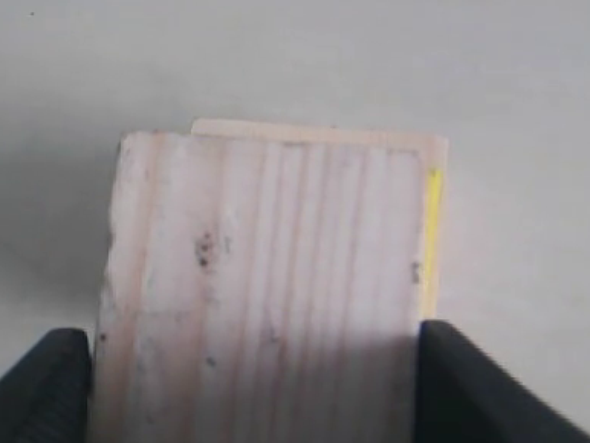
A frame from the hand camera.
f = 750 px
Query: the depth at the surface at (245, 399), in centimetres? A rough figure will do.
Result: It's about 11 centimetres away.
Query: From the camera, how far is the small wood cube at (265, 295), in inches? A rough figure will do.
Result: 4 inches from the camera.
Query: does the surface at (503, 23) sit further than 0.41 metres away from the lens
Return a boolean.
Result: False
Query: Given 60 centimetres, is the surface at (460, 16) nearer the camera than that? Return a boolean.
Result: True
